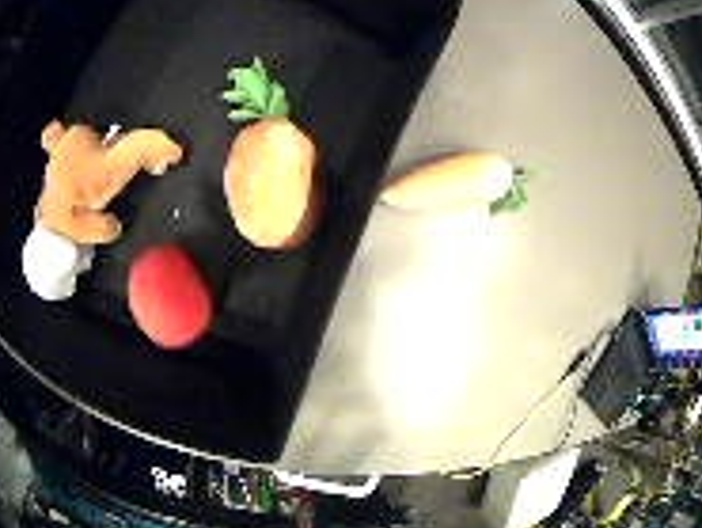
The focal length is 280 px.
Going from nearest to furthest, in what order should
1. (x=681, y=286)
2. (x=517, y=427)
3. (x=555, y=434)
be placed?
(x=517, y=427), (x=555, y=434), (x=681, y=286)

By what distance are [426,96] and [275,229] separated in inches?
9.63

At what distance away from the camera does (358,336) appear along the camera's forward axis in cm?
34.5

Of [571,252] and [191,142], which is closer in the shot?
[191,142]

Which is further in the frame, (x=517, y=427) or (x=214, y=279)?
(x=517, y=427)

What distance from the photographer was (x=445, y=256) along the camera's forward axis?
350 millimetres

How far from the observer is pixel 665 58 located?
80.5 cm

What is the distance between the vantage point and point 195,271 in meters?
0.24

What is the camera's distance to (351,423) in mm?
362

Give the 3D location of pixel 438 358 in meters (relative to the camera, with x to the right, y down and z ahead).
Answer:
(0.115, 0.133, 0.373)

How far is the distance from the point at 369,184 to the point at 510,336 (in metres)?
0.35

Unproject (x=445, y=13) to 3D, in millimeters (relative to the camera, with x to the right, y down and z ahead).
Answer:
(63, -213, 180)

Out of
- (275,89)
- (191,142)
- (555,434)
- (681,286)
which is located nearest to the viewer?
(275,89)

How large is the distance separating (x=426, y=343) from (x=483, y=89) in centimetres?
35.9

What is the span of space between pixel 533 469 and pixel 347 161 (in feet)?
5.37

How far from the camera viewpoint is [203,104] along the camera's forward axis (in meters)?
0.26

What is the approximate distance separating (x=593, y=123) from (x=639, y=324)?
0.53 m

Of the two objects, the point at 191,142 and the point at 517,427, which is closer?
the point at 191,142

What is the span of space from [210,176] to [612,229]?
681mm

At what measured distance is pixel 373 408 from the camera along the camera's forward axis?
0.36 metres

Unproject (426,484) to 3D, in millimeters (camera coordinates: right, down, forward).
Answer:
(313, 1174, 1256)

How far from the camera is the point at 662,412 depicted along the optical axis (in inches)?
30.76

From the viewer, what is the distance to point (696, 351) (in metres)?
0.36
